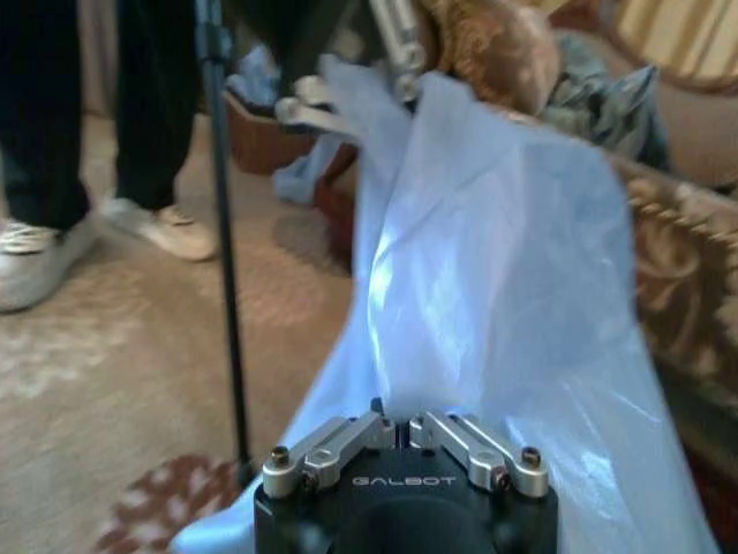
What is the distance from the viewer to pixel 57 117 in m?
0.660

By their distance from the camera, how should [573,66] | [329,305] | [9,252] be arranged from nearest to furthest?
1. [9,252]
2. [329,305]
3. [573,66]

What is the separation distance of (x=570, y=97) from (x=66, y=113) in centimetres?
131.6

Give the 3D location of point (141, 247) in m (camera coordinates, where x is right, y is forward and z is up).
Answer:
(-0.566, 0.910, 0.068)

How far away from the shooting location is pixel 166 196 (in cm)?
91.9

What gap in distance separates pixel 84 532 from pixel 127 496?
52mm

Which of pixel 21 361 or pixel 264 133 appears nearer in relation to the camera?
pixel 21 361

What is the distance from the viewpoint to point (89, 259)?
31.84 inches

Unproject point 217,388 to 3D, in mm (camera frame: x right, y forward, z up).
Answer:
(-279, 670, -139)

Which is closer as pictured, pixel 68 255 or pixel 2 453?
pixel 2 453

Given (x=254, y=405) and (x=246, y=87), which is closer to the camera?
(x=254, y=405)

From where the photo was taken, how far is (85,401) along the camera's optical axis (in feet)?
1.847

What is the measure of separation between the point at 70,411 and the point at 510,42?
1032 millimetres

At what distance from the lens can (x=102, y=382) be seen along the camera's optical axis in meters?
0.595

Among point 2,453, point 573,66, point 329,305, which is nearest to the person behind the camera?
point 2,453

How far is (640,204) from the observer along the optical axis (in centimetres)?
62.9

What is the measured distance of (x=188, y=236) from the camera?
935mm

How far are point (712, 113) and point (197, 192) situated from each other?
1.696 metres

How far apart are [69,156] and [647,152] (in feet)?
4.715

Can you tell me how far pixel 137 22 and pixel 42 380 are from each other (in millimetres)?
533

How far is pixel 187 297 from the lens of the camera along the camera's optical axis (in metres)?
0.831

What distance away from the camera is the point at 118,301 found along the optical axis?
2.436 feet

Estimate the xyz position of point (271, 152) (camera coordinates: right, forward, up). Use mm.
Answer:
(-414, 1532, 403)
